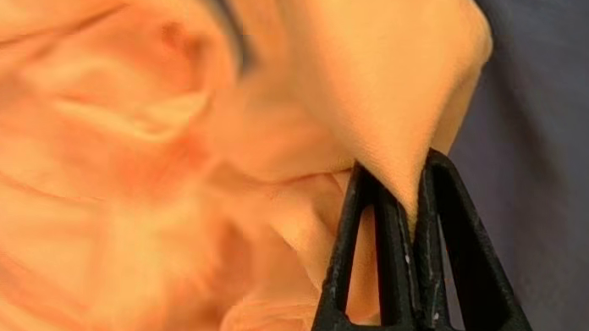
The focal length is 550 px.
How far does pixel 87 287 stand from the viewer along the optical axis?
0.812ft

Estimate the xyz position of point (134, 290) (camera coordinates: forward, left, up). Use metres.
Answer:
(0.224, 0.063, -0.050)

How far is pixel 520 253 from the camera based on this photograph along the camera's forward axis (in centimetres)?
22.5

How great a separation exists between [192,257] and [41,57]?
11.2cm

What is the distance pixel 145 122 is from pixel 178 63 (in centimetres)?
2.8

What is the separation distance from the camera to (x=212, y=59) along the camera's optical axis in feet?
0.758

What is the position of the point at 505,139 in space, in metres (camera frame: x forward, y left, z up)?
(0.228, -0.091, 0.012)

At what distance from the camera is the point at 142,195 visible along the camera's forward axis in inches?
9.50

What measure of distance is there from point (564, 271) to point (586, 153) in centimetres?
5.1

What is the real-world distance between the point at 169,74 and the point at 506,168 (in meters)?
0.150

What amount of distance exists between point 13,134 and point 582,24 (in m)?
0.255

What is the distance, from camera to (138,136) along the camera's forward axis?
23.4cm

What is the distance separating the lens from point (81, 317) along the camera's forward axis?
0.841 ft

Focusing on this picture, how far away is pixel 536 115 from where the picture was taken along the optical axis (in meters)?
0.225

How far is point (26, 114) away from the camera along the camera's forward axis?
10.08 inches

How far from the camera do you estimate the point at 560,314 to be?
22.0cm

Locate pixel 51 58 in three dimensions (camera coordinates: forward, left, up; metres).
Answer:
(0.250, 0.105, 0.046)

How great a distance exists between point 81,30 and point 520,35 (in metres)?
0.189
